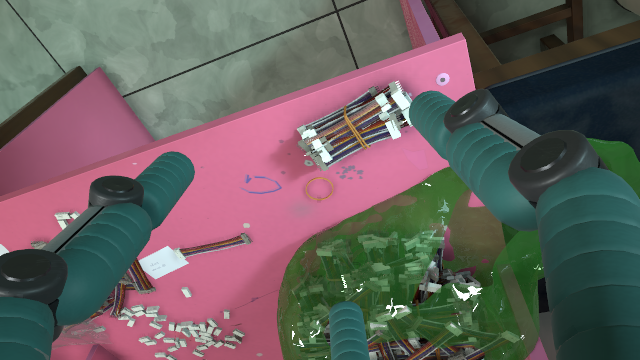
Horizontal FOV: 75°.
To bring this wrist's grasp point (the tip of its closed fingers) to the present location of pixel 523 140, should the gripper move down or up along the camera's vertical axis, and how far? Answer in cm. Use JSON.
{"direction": "up", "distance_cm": 2.2}

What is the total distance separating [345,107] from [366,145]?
4.1 centimetres

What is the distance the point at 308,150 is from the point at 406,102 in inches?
4.10

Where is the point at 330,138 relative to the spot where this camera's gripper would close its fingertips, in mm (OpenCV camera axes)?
(11, -53, 229)

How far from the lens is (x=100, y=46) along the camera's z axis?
1.160 metres

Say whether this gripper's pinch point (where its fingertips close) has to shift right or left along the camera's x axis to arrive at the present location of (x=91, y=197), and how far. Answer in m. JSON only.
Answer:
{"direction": "left", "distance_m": 0.065}

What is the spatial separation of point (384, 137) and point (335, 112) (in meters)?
0.053

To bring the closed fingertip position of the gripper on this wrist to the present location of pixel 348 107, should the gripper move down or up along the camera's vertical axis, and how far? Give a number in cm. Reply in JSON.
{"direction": "up", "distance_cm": 8.3}

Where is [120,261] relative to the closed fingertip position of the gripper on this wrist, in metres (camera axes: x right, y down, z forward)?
(-0.049, 0.007, -0.062)

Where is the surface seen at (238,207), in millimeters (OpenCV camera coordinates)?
(-96, 32, 489)

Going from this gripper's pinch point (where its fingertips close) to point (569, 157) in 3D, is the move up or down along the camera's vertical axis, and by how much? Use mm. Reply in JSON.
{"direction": "up", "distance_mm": 17}

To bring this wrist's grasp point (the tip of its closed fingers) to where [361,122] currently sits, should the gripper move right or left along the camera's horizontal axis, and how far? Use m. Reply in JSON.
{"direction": "right", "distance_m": 0.040}

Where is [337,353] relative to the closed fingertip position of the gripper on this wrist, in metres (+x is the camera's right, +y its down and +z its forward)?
(0.008, 0.056, 0.001)

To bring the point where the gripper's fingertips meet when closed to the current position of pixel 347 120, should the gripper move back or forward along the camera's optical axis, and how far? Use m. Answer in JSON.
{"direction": "forward", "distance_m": 0.216}

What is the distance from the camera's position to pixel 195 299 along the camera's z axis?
0.605 meters

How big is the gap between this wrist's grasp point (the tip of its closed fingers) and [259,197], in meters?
0.319

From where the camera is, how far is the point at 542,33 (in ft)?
3.530

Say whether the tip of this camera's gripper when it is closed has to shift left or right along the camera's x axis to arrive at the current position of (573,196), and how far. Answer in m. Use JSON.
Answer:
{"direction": "right", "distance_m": 0.043}

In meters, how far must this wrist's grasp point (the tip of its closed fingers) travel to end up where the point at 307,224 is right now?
0.336

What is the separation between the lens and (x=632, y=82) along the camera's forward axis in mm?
374
